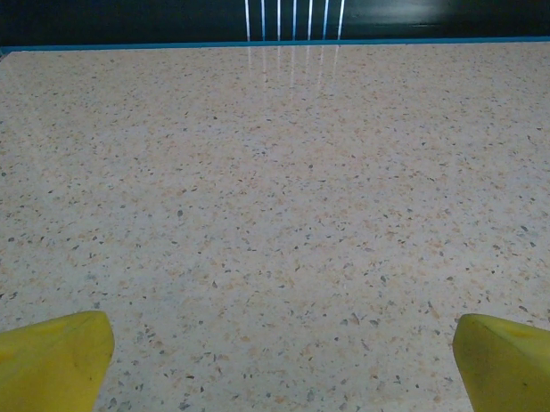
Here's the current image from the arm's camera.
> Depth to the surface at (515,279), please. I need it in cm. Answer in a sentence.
The range from the camera to the surface at (515,279) is 18.5 centimetres.
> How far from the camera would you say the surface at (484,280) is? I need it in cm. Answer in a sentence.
In camera coordinates, the surface at (484,280) has a depth of 18.4 centimetres.
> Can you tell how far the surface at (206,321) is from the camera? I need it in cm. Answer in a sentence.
The camera's distance to the surface at (206,321) comes out to 17.1 centimetres.
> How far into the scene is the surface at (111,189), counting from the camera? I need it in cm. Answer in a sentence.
From the look of it, the surface at (111,189) is 23.5 centimetres from the camera.
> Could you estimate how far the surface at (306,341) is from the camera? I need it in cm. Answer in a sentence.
The distance between the lens and the surface at (306,341) is 16.4 centimetres.
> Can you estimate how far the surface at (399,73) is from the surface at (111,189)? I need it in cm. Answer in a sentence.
Taking depth into account, the surface at (111,189) and the surface at (399,73) are 28.6 centimetres apart.
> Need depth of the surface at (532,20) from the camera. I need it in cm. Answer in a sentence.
In this image, the depth of the surface at (532,20) is roughly 41.7 centimetres.
